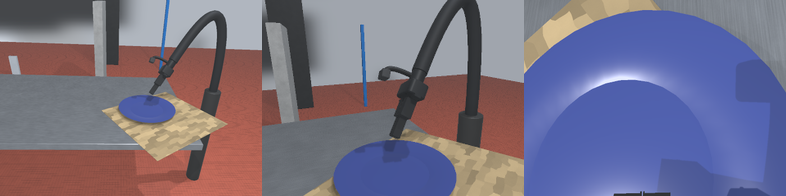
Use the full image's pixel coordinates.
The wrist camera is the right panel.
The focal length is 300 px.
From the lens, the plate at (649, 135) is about 0.214 m away.
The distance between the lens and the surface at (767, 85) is 0.179 m.
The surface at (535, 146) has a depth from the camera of 0.256 m.
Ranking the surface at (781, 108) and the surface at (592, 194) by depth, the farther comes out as the surface at (592, 194).
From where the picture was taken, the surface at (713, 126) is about 0.194 m away.
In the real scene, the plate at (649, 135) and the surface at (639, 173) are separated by 0.028 m, point to point.
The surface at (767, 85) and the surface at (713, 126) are 0.043 m apart.
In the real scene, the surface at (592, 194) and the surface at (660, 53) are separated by 0.117 m, point to point.
